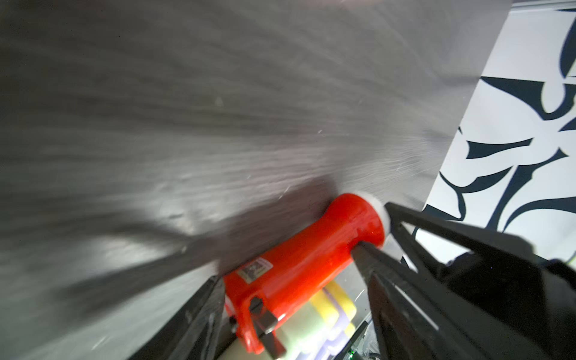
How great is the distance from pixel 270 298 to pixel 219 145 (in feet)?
0.220

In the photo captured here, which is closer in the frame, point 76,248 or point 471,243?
point 76,248

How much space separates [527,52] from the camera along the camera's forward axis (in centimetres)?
45.2

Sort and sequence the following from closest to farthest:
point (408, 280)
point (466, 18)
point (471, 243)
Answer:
point (408, 280)
point (471, 243)
point (466, 18)

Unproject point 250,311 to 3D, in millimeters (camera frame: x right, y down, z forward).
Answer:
(-18, 54, 84)

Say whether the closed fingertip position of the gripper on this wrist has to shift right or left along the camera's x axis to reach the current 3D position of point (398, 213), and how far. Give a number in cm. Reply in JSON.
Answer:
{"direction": "right", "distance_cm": 7.0}

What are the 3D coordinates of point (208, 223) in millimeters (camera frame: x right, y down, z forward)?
(-40, 22, 94)

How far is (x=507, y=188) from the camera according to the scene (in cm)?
48.9

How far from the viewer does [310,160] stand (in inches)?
5.13

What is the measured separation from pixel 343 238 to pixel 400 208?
4.9cm

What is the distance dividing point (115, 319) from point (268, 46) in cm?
12.0

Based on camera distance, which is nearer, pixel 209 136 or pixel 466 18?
pixel 209 136

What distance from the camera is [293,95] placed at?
10.1 centimetres

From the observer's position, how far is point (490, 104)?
1.637ft

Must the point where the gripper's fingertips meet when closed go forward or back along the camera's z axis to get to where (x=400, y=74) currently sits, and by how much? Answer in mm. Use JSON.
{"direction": "forward", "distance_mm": 77}

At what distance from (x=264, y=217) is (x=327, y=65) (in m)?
0.088

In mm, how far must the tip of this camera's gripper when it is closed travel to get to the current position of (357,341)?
524

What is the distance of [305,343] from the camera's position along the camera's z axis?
0.122m

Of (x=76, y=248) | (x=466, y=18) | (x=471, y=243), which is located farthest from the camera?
(x=466, y=18)

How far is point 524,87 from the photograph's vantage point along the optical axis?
0.458m

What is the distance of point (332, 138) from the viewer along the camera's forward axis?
0.138 m

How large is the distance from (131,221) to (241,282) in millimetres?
52

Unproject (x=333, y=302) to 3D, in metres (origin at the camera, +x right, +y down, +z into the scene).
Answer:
(0.029, 0.088, 0.145)

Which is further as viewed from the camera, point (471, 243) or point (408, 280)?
point (471, 243)

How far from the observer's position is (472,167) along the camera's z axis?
0.532m

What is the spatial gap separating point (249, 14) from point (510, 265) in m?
0.170

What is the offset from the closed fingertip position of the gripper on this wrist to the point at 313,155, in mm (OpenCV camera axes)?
(13, -61, 35)
